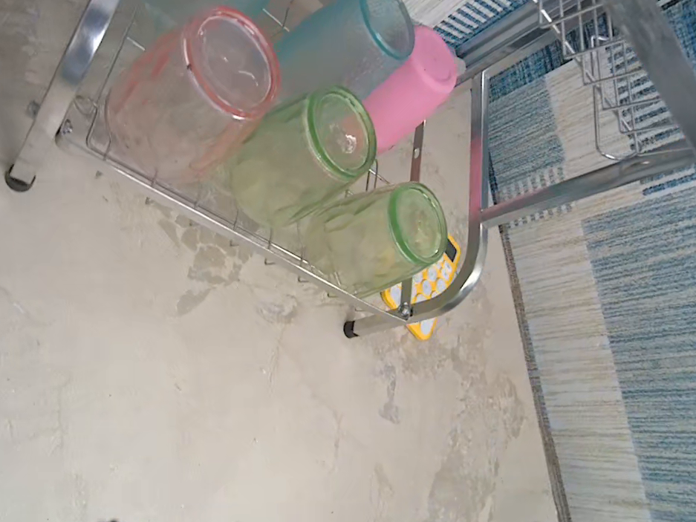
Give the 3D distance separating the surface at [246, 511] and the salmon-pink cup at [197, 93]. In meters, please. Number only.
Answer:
0.292
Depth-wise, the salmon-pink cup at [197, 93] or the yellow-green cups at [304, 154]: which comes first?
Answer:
salmon-pink cup
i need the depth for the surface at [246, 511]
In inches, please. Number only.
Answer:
15.1
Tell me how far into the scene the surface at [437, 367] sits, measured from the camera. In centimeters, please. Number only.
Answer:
59.7
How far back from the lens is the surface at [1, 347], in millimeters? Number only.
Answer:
292
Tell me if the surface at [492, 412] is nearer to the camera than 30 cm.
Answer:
Nope
